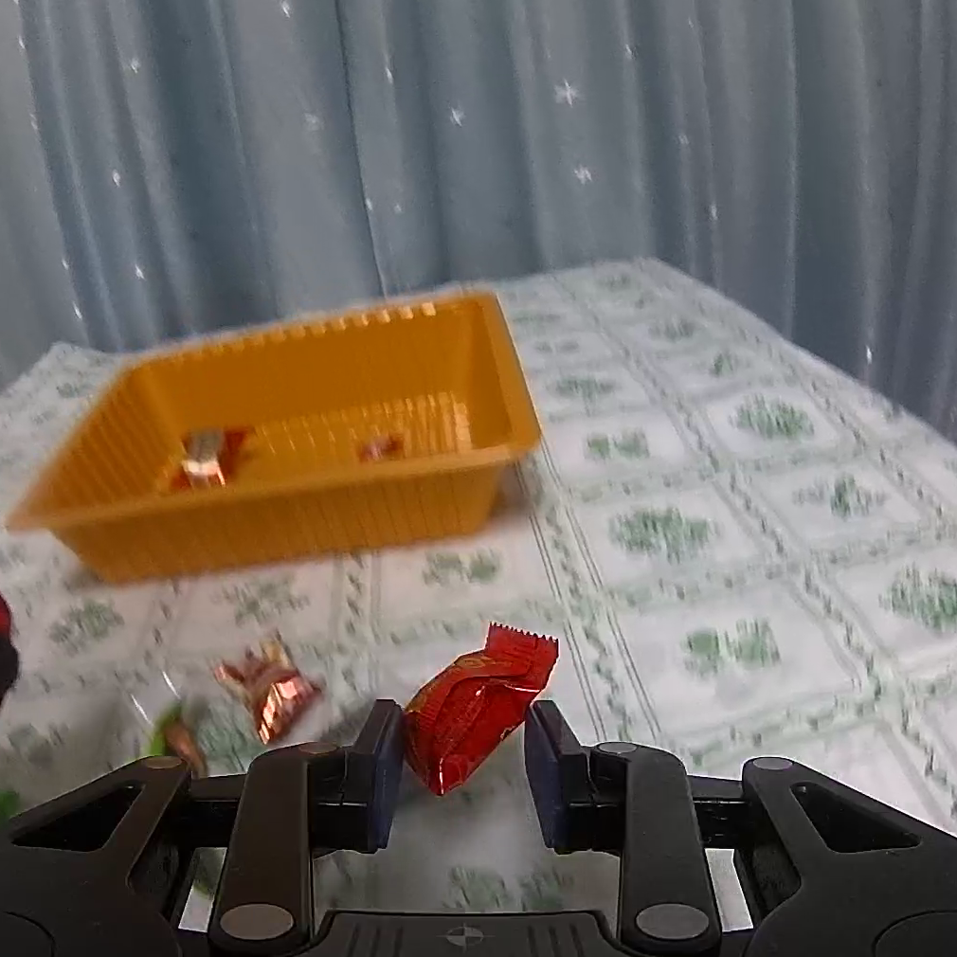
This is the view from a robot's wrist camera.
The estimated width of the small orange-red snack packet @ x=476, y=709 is twenty millimetres.
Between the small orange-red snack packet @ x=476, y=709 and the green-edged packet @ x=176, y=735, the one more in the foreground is the small orange-red snack packet.
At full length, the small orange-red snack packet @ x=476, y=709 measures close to forty millimetres.
